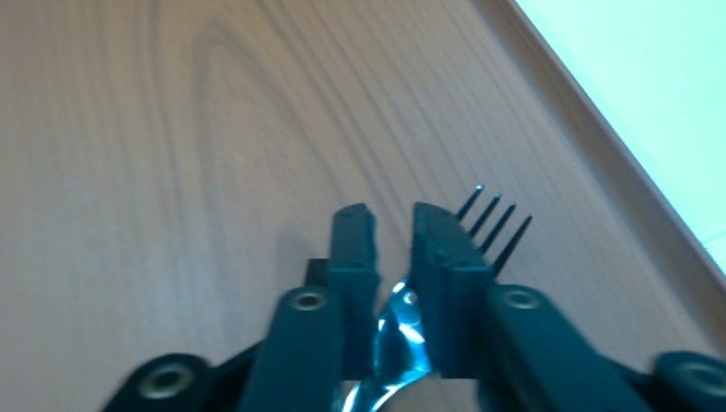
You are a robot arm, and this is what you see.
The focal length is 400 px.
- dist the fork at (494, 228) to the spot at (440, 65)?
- about 7.4 centimetres
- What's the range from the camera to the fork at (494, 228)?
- about 14.2 centimetres
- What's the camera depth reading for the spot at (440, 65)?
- about 17.0 centimetres
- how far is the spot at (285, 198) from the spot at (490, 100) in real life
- about 9.0 centimetres
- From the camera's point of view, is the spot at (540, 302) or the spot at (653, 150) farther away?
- the spot at (653, 150)
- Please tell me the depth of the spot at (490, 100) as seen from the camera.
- about 16.3 centimetres
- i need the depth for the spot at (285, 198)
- about 14.6 centimetres
